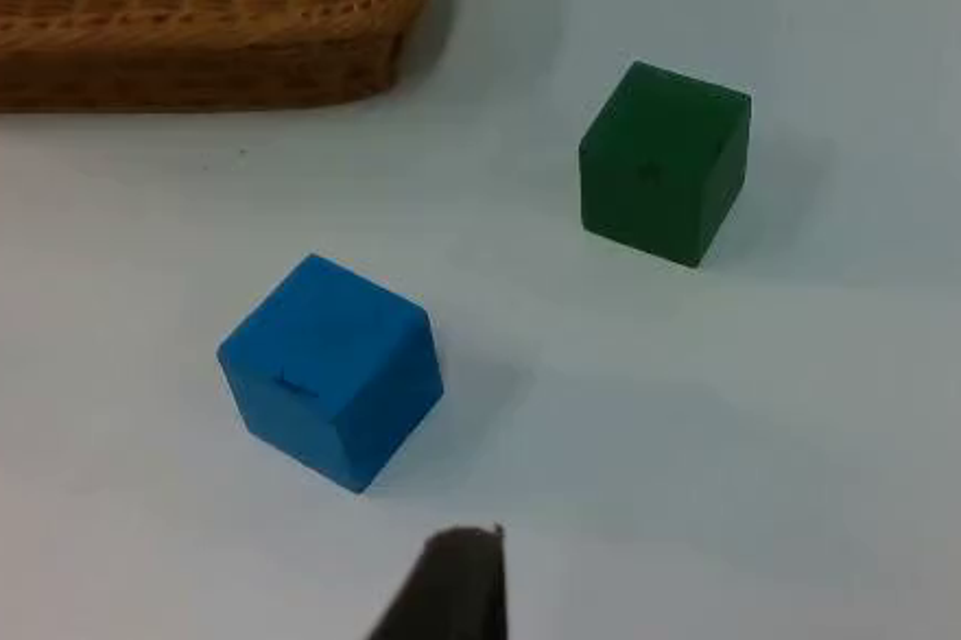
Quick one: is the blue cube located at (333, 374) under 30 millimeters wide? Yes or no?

No.

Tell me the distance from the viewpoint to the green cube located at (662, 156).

About 467 millimeters.

